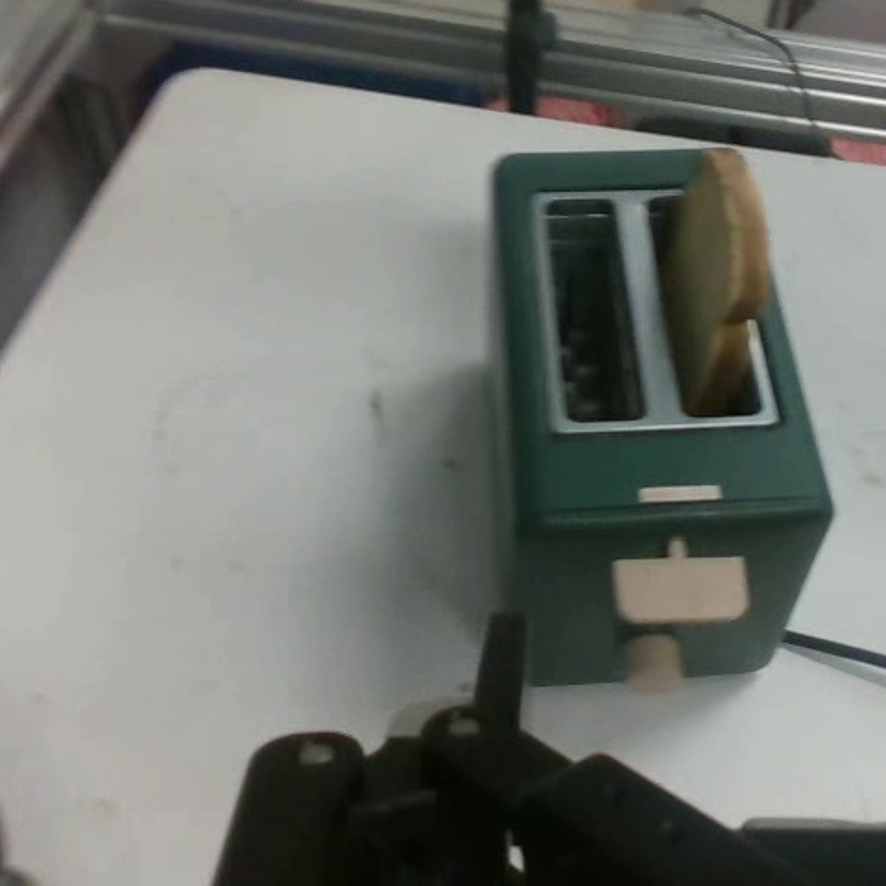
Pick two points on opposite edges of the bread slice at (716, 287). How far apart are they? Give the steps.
Real span ≈ 11.0 cm
Edge pixels: (716, 148), (716, 414)
Apparent span = 414 - 148 = 266 px
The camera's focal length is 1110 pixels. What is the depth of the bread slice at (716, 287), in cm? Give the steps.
Depth = focal length × real span / apparent span = 1110 × 11.0 / 266 = 45.9 cm
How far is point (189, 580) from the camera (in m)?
0.571
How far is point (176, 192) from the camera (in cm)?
72.9
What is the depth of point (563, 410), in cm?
45.4
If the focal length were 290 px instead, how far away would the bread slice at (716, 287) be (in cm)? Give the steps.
Depth = focal length × real span / apparent span = 290 × 11.0 / 266 = 12.0 cm
